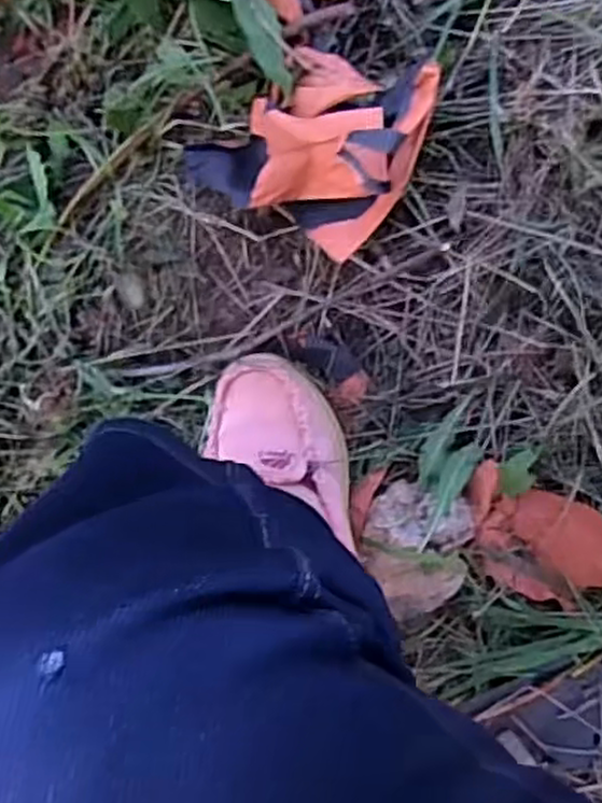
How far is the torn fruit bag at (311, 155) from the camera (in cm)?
58.9
